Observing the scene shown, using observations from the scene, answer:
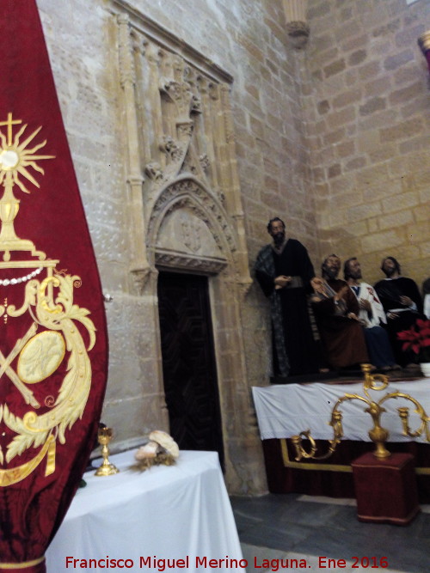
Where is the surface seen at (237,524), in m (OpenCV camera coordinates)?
(0.18, 1.84, 3.70)

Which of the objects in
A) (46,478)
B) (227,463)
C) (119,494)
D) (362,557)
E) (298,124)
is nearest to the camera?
(46,478)

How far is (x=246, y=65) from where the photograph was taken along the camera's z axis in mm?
5961

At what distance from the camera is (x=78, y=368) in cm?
134

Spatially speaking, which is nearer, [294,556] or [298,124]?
[294,556]

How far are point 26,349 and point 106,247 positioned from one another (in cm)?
233

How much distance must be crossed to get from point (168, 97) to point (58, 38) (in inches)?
49.9

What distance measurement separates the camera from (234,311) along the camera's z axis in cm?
479

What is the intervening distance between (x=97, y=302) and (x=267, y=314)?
4.03m

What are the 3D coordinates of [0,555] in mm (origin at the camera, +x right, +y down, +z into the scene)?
(-551, 691, 1229)

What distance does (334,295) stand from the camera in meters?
4.95

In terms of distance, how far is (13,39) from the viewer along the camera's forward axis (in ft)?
4.79

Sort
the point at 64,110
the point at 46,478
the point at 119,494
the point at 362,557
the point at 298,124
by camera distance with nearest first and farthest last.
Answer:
1. the point at 46,478
2. the point at 119,494
3. the point at 362,557
4. the point at 64,110
5. the point at 298,124

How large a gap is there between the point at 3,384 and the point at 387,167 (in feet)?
20.9

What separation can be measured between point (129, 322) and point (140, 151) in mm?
1476

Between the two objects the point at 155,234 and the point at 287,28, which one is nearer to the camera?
the point at 155,234

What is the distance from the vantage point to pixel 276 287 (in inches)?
193

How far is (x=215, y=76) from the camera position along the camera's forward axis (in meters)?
5.21

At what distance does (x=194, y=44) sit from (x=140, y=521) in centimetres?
476

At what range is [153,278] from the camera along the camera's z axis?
12.6 ft

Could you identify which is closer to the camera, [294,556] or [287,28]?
[294,556]

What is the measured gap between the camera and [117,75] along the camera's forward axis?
3.98m

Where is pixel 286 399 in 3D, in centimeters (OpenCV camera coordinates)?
(66, 105, 442)
